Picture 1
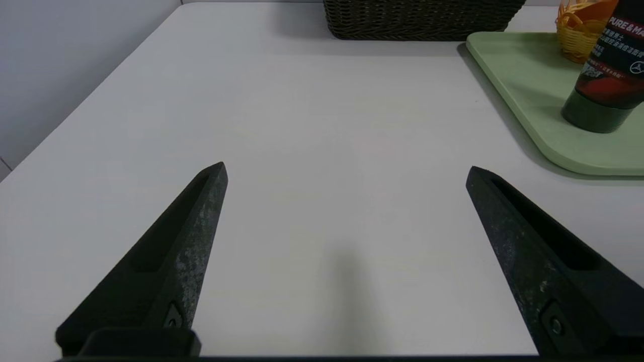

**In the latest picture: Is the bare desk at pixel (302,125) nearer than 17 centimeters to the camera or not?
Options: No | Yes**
No

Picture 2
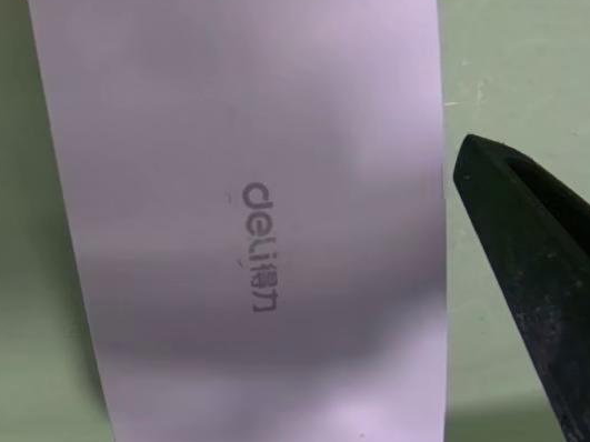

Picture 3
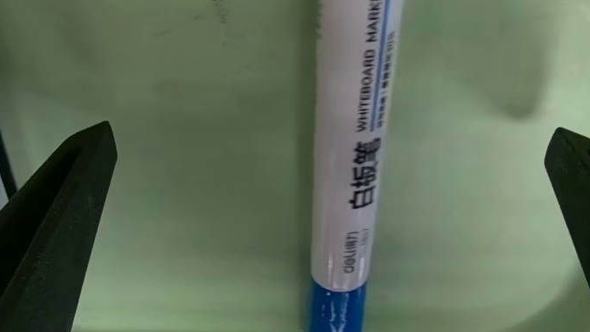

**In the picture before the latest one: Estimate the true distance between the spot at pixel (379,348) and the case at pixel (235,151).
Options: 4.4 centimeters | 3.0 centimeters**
4.4 centimeters

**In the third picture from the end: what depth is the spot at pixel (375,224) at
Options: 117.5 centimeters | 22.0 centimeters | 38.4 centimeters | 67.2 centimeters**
22.0 centimeters

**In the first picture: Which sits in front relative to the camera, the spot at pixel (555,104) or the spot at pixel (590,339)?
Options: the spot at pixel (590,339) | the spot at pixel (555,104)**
the spot at pixel (590,339)

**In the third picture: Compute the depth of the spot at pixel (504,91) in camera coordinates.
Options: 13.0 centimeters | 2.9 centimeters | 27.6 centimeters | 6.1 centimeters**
13.0 centimeters

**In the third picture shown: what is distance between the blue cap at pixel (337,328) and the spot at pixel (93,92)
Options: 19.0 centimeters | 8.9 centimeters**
8.9 centimeters

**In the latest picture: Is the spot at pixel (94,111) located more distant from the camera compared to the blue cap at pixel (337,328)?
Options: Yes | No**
No

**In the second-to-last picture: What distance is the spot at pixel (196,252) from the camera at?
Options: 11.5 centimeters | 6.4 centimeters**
11.5 centimeters

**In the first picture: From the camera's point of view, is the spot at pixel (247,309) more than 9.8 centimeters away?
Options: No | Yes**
Yes

